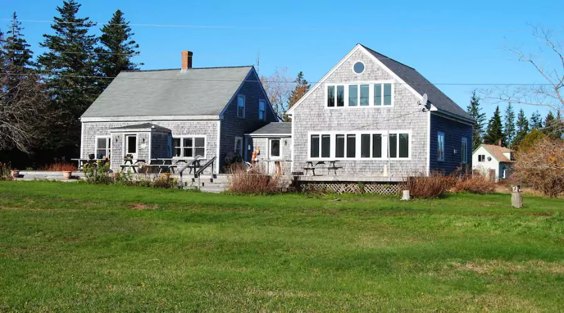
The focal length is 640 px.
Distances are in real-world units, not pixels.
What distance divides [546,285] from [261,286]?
4367 mm

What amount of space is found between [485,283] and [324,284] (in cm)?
250

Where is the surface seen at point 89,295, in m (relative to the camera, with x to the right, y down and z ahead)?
(-2.58, 1.86, 8.52)

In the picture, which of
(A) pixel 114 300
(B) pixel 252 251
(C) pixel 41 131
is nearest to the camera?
(A) pixel 114 300

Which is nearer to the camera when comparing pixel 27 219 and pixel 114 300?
pixel 114 300

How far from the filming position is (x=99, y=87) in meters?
56.5

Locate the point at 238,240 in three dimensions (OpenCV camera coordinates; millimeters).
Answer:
(-944, 1827, 13805)

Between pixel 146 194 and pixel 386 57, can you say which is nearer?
pixel 146 194

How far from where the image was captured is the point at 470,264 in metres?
11.4

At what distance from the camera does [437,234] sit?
15.5 m

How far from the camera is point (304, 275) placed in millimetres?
10336

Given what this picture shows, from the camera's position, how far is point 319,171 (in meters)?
32.2

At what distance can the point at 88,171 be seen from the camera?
1122 inches

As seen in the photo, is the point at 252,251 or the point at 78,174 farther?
the point at 78,174

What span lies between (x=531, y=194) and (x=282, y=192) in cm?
1326

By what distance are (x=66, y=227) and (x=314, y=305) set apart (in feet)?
29.7

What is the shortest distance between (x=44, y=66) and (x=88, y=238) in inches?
1898

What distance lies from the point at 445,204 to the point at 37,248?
14888 mm

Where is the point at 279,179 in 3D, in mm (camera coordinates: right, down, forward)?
(-117, 976, 26438)

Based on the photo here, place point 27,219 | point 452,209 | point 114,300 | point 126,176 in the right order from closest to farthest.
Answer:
point 114,300
point 27,219
point 452,209
point 126,176

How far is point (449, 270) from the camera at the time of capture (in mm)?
10938

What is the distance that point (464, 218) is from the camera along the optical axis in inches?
702

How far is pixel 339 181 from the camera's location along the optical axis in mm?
27391
